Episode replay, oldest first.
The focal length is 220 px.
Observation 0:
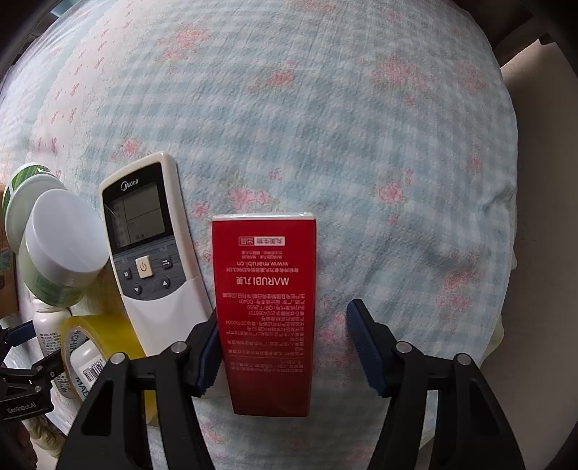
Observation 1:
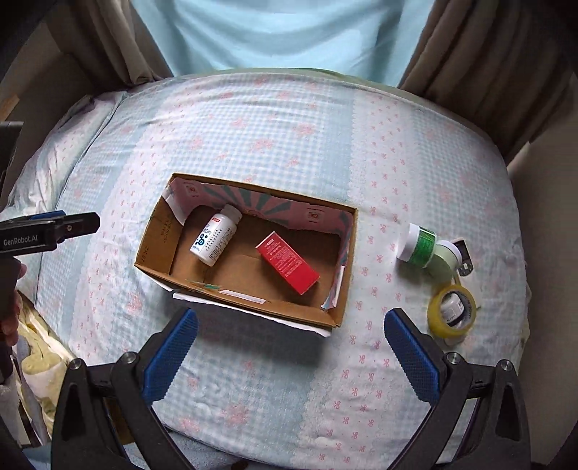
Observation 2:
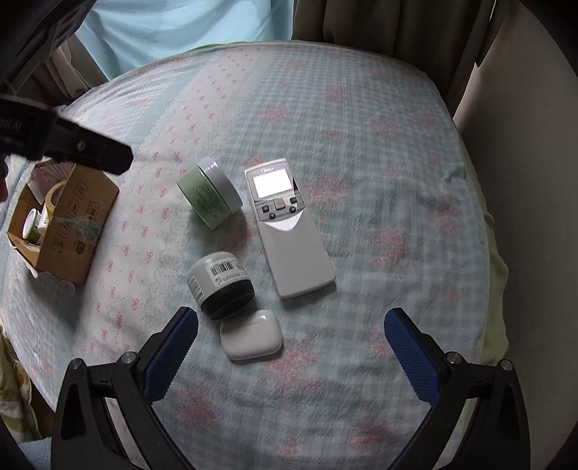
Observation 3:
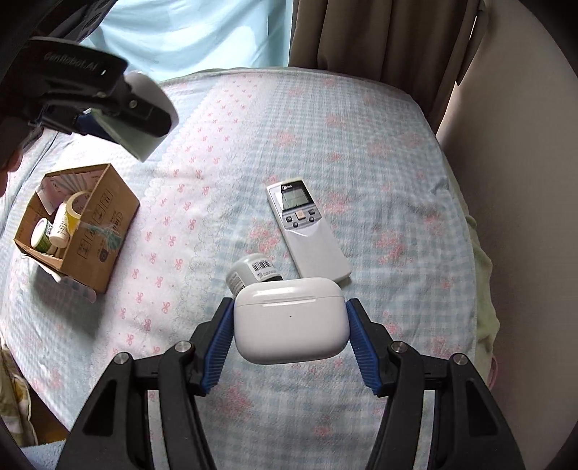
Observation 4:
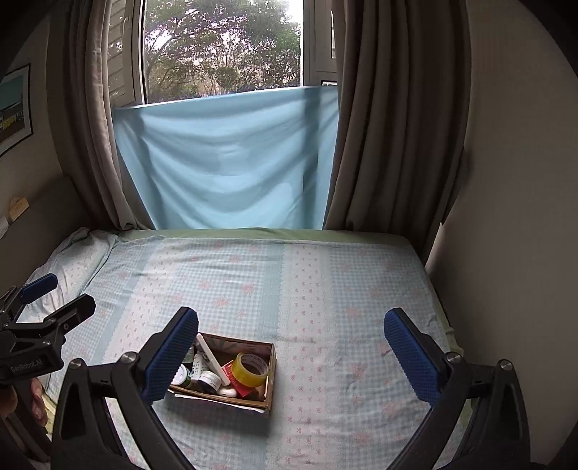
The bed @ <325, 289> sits 74.1 centimetres from the camera.
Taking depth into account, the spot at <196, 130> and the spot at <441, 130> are 108.0 centimetres apart.
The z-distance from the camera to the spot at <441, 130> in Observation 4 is 63.2 centimetres.
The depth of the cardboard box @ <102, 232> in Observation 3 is 22.6 centimetres.
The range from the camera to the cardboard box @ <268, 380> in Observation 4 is 43.7 centimetres.
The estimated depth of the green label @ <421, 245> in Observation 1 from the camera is 31.6 centimetres.
